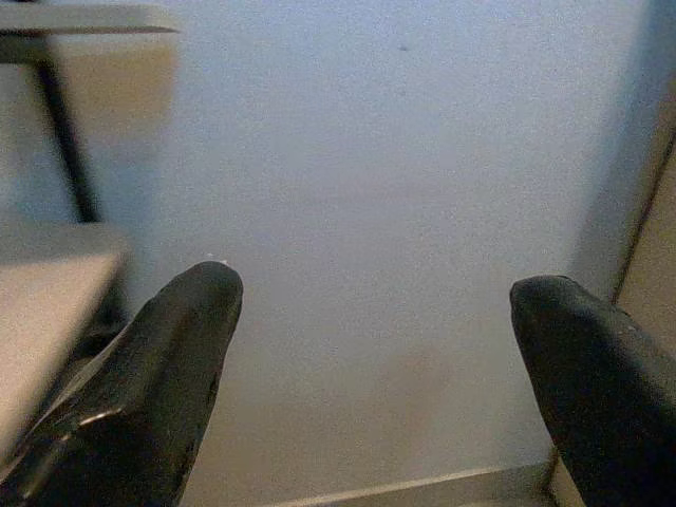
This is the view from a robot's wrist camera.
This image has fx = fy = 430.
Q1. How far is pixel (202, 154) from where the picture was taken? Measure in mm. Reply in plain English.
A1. Pixel (202, 154) appears at a camera distance of 484 millimetres.

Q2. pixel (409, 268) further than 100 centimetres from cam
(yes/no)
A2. no

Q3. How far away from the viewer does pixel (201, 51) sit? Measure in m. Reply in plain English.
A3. The camera is separated from pixel (201, 51) by 0.44 metres.

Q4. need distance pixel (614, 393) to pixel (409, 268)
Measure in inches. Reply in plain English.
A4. The vector from pixel (614, 393) to pixel (409, 268) has a length of 21 inches.

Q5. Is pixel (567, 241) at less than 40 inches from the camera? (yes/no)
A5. yes

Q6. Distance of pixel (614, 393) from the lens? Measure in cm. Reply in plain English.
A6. Pixel (614, 393) has a depth from the camera of 7 centimetres.

